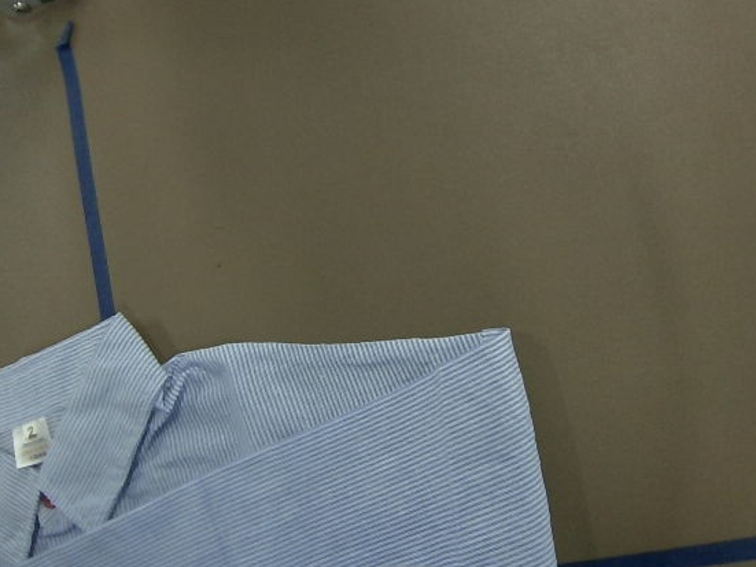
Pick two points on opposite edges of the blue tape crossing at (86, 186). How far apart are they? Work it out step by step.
Real size ≈ 17.8 cm
Endpoints: (63, 30), (106, 318)
Apparent size = √((106 - 63)² + (318 - 30)²) = 291 px
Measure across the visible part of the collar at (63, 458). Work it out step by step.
Real size ≈ 10.7 cm
Endpoints: (20, 360), (93, 526)
Apparent size = √((93 - 20)² + (526 - 360)²) = 181 px
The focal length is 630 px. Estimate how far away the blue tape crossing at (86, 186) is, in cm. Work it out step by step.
Depth = focal length × real size / apparent size = 630 × 17.8 / 291 = 38.5 cm
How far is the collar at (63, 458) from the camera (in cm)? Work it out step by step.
Depth = focal length × real size / apparent size = 630 × 10.7 / 181 = 37.2 cm
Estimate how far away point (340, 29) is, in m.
0.34
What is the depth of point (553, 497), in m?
0.30
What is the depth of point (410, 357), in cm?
31.9
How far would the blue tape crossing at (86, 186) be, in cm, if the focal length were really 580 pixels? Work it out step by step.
Depth = focal length × real size / apparent size = 580 × 17.8 / 291 = 35.5 cm
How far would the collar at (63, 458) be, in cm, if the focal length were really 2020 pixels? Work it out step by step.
Depth = focal length × real size / apparent size = 2020 × 10.7 / 181 = 119.4 cm
